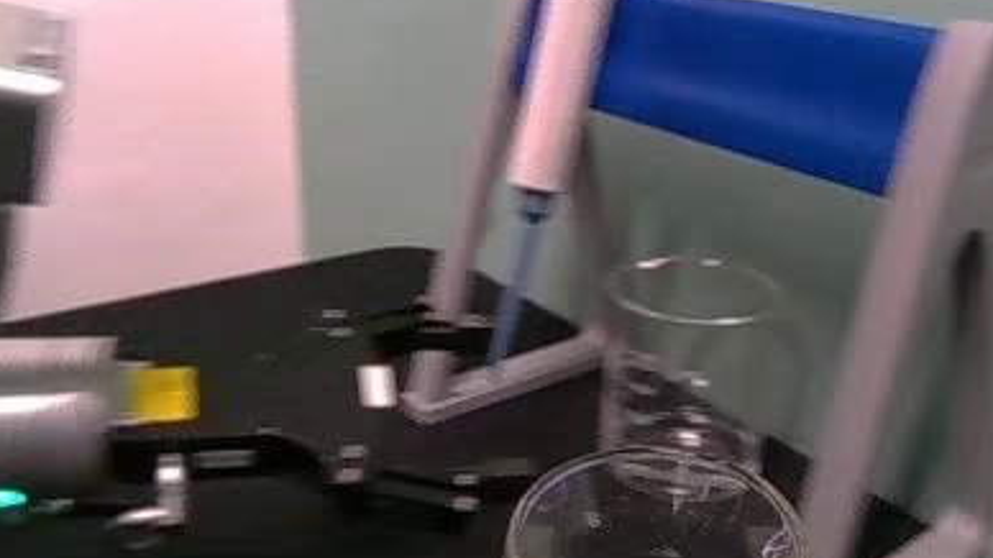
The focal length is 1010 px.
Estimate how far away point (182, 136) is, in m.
1.020
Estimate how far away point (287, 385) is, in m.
0.379
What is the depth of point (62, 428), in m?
0.338
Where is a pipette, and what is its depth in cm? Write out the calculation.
Location: (571, 24)
Edges: (513, 139), (578, 153)
Apparent span = sqrt((578 - 513)^2 + (153 - 139)^2) = 66 px
Actual span ≈ 3.4 cm
Distance = focal length * actual span / apparent span = 1010 * 3.4 / 66 = 52.0 cm
